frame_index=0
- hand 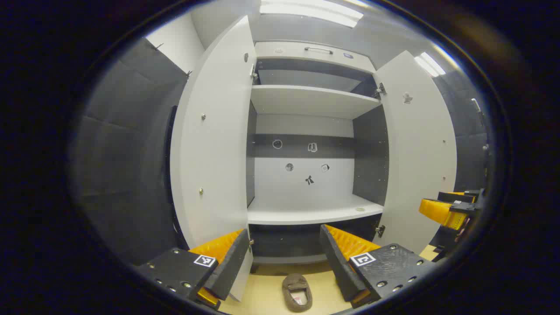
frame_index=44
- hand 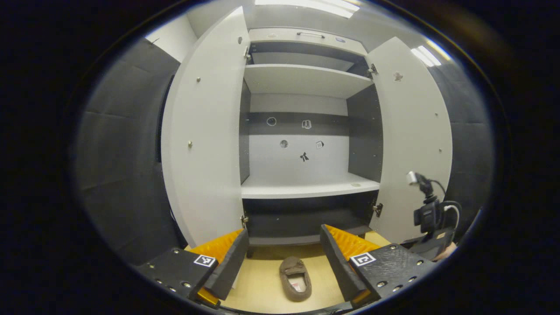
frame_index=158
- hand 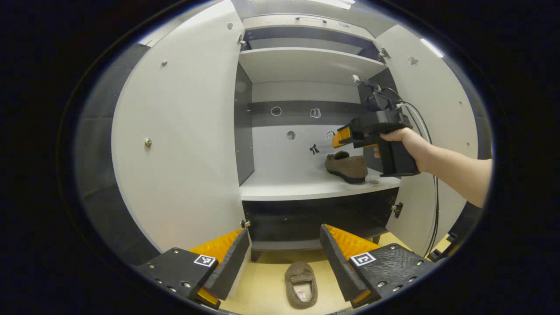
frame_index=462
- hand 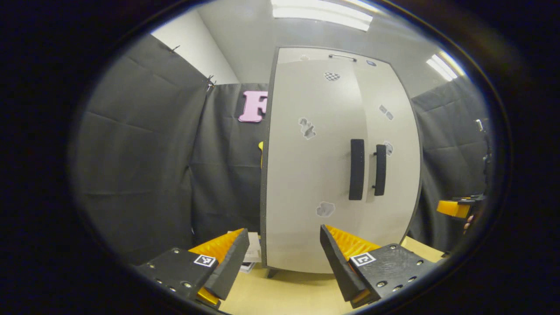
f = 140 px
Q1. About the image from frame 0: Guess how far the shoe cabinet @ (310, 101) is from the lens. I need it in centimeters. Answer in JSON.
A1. {"result_cm": 47.1}

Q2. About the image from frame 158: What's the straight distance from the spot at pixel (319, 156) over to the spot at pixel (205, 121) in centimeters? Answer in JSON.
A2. {"result_cm": 43.6}

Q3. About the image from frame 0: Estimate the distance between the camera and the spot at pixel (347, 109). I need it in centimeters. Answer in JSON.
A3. {"result_cm": 50.2}

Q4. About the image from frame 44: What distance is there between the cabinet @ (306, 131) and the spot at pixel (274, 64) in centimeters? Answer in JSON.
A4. {"result_cm": 34.0}

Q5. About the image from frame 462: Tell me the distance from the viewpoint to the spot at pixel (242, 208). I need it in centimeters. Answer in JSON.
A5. {"result_cm": 91.8}

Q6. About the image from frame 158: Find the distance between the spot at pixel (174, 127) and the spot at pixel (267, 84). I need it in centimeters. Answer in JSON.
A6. {"result_cm": 48.4}

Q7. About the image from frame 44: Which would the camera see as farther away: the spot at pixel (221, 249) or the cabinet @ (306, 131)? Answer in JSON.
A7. {"result": "cabinet @ (306, 131)"}

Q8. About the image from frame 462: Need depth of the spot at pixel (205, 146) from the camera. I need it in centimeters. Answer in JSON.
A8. {"result_cm": 93.8}

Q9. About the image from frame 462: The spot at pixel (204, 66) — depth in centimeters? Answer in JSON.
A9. {"result_cm": 114.6}

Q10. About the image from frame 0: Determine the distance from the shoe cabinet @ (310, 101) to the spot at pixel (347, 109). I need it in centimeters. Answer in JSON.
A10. {"result_cm": 16.8}

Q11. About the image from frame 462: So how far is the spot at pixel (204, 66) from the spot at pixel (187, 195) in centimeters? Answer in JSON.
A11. {"result_cm": 164.4}

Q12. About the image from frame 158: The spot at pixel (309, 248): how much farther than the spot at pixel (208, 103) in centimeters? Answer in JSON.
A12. {"result_cm": 14.3}

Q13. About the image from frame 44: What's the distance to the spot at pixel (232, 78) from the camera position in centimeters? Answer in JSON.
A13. {"result_cm": 27.5}

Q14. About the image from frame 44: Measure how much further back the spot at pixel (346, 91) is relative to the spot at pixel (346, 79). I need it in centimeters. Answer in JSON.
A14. {"result_cm": 9.7}

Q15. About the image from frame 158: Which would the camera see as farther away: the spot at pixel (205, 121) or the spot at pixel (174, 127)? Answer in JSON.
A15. {"result": "spot at pixel (205, 121)"}

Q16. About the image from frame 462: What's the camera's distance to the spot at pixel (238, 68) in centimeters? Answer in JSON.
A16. {"result_cm": 195.7}

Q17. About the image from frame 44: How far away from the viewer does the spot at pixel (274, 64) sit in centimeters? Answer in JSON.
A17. {"result_cm": 36.6}

